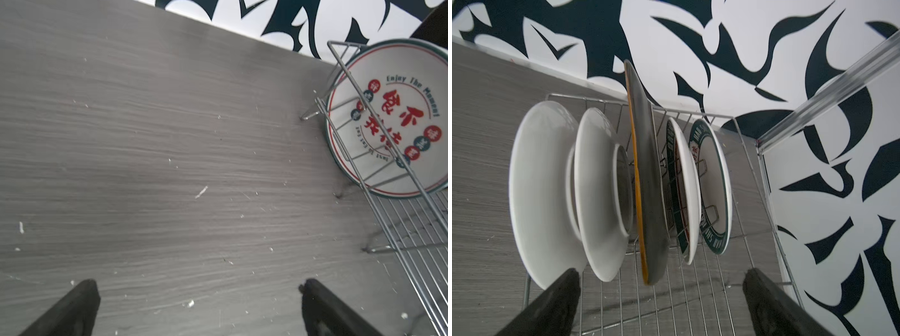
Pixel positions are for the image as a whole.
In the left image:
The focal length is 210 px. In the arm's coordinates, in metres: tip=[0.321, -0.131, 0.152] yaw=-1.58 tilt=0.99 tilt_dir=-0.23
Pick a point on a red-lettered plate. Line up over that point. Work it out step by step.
Red-lettered plate: pixel (399, 120)
Going straight down, the gripper lands at: (148, 294)
Offset right in the image ~ 0.294 m
Offset up in the image ~ 0.190 m
Image right, in the arm's axes = (cos(yaw), sin(yaw)) = (cos(-1.58), sin(-1.58)) = (-0.009, -1.000)
Image up, in the arm's axes = (-sin(yaw), cos(yaw)) = (1.000, -0.009)
Move = offset right * image right + offset up * image up = 0.294 * (-0.009, -1.000) + 0.190 * (1.000, -0.009) = (0.187, -0.296) m
Target = tip + move = (0.321, -0.131) + (0.187, -0.296) = (0.508, -0.427) m
Distance to move = sqrt(0.187**2 + (-0.296)**2) = 0.350 m
Lined up already (within 0.02 m)? 0.350 >= 0.02, so no
